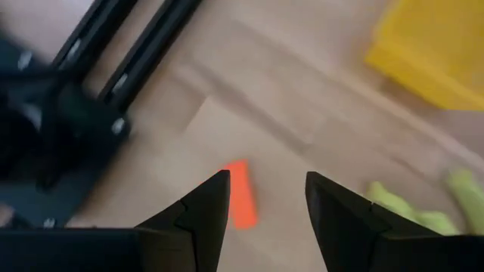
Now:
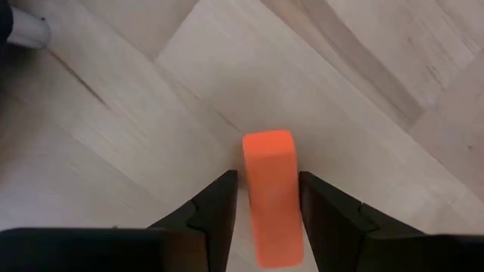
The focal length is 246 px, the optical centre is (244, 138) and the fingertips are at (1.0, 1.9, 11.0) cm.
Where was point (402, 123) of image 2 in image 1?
[297, 152]
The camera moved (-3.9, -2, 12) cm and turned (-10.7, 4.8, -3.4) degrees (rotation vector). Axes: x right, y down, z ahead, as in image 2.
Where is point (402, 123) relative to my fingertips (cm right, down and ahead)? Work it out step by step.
Match in image 1: (297, 152)
Lens distortion: small
With the camera's turn undone = (297, 152) rotated by (10.7, -4.8, 3.4) degrees = (276, 108)
Shift in x = 276 - 402 = -126 px
Pixels from centre = 276 - 244 = 32 px
Depth = (focal length × move right - pixels from centre × move ahead) / shift = (246 × (-3.9) - 32 × 12) / (-126) = (-959.4 - 384) / (-126) = -1343.4 / (-126) = 10.7 cm
Right of the camera = (x - centre x) × depth / focal length = (402 - 244) × 10.7 / 246 = 6.9 cm
Down from the camera = (y - centre y) × depth / focal length = (123 - 138) × 10.7 / 246 = -0.7 cm
Offset = (right, down, depth) - fingertips = (6.9, -0.7, 10.7) - (1.0, 1.9, 11.0) = (5.9, -2.6, -0.3) cm
Between the fingers? no
